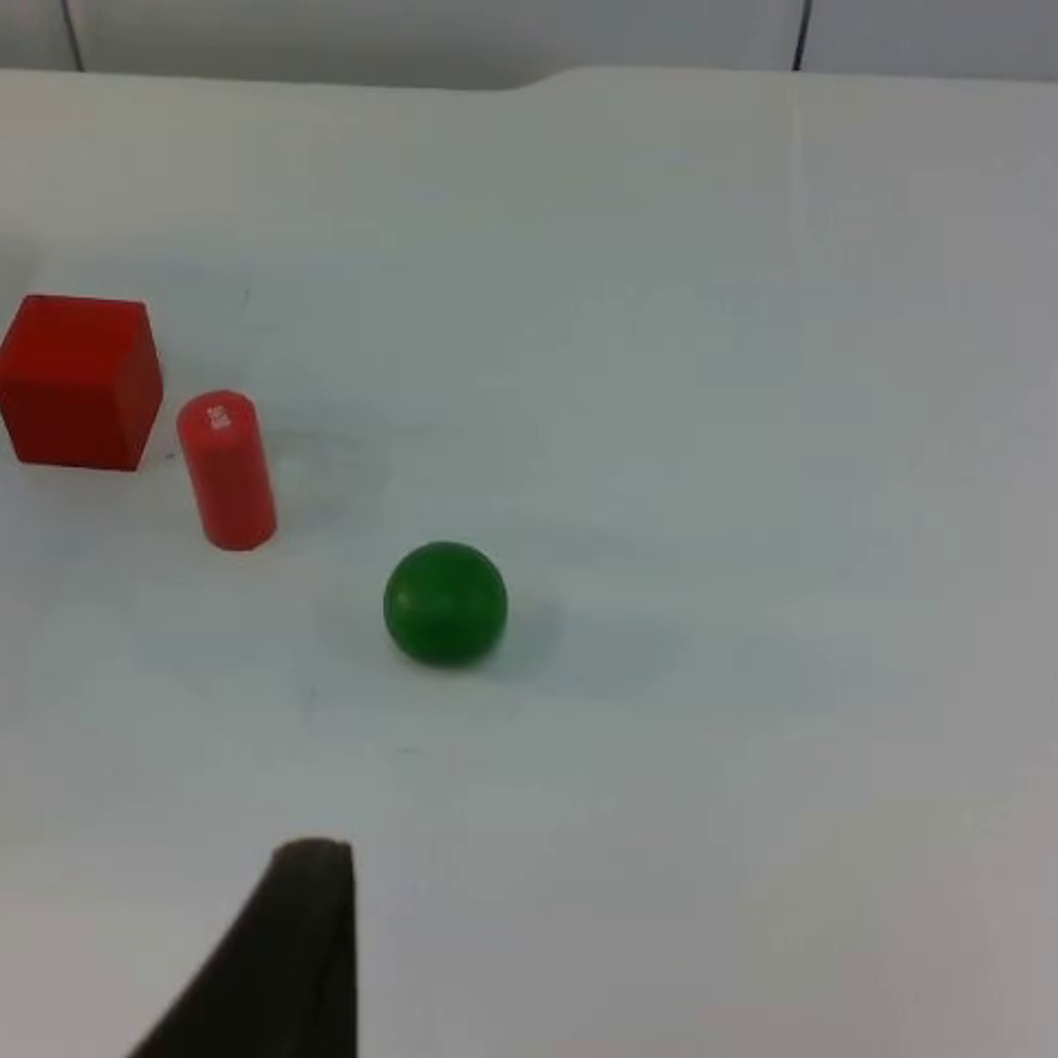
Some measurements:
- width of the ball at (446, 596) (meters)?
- 0.041 m.
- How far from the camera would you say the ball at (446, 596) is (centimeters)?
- 44.4 cm.
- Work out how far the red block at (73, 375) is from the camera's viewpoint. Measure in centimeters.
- 50.0 cm.
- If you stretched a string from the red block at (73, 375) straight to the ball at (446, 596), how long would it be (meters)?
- 0.169 m.
